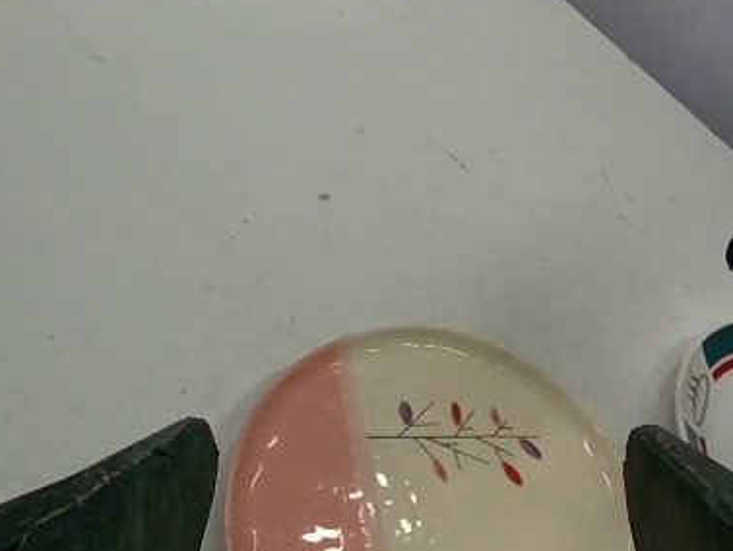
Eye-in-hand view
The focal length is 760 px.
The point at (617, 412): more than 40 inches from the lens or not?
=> no
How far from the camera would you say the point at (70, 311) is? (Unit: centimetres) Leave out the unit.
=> 38.4
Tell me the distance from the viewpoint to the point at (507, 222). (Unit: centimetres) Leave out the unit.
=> 51.8
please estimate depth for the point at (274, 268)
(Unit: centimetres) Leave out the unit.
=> 43.7
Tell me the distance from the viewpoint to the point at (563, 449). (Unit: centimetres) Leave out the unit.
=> 38.6
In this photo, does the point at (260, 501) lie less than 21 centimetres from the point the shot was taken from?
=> no
